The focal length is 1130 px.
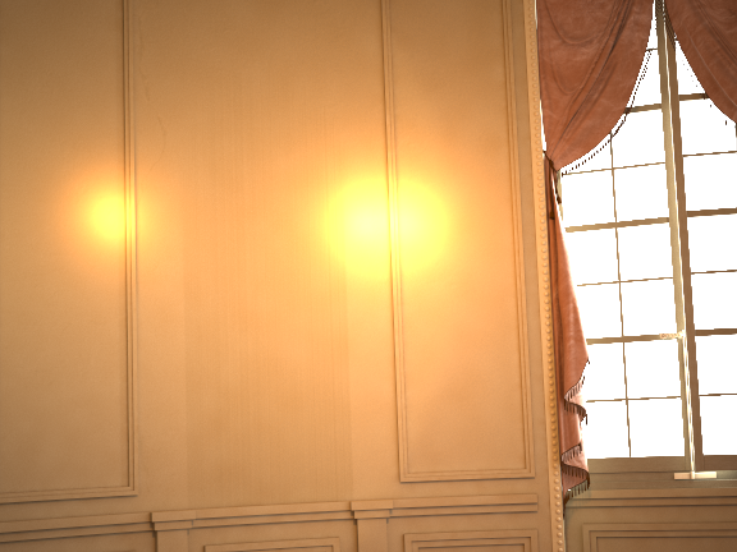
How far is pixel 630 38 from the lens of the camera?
5.98 metres

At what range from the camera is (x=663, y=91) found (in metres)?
6.10

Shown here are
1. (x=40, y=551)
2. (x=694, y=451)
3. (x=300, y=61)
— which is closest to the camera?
(x=40, y=551)

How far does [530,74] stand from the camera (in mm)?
6107

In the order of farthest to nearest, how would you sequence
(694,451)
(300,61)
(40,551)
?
(300,61), (694,451), (40,551)

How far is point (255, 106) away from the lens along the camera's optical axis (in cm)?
600

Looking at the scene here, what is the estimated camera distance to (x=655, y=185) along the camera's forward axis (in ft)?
19.9

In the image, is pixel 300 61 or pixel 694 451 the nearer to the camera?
pixel 694 451

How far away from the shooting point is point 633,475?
19.4 ft

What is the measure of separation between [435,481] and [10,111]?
9.11 feet

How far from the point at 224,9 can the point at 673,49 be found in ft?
7.79

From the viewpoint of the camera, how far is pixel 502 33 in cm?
617

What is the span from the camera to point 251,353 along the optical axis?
19.0 feet

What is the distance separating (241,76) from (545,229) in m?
1.79

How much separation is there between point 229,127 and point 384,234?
0.98 m

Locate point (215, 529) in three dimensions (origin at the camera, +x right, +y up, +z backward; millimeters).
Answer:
(-758, -1261, -5603)

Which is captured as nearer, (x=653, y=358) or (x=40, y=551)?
(x=40, y=551)

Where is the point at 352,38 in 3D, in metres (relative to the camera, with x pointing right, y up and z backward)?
(-0.09, 1.28, -6.16)

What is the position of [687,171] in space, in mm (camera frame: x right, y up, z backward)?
(1665, 543, -5914)

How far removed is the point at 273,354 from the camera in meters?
5.82

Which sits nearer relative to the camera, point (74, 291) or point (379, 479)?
point (74, 291)

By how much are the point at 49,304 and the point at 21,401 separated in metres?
0.48

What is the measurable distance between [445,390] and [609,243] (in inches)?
47.4
